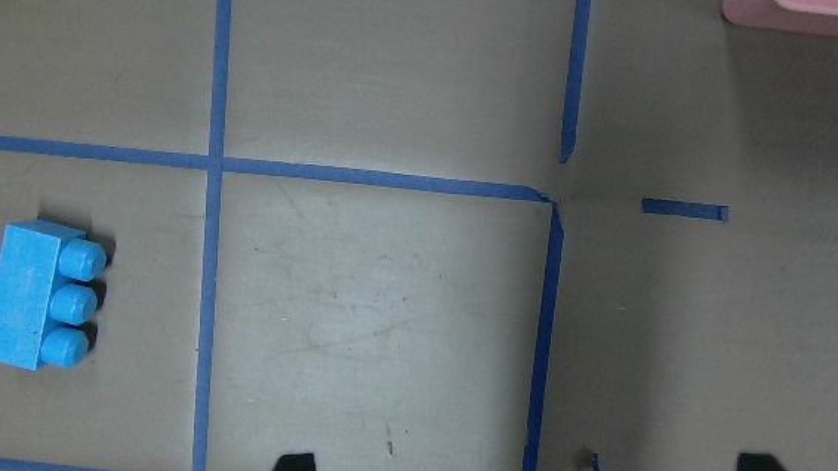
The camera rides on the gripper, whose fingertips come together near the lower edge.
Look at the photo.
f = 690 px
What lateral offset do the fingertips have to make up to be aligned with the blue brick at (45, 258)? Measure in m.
Around 0.300 metres to the left.
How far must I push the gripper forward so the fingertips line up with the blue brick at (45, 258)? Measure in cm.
The blue brick at (45, 258): 29.2 centimetres.
